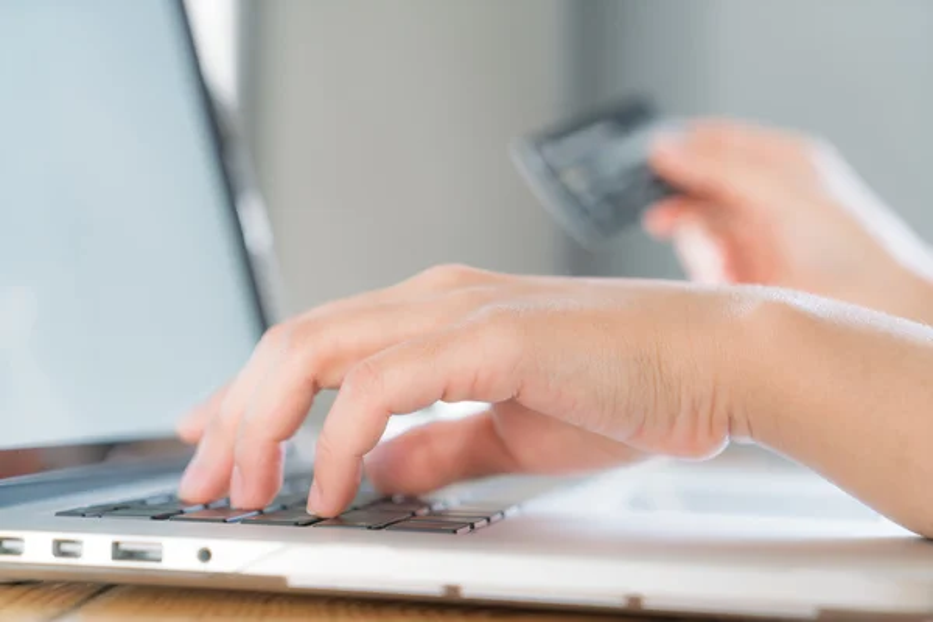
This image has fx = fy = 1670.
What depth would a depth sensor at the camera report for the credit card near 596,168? 67.6 cm.
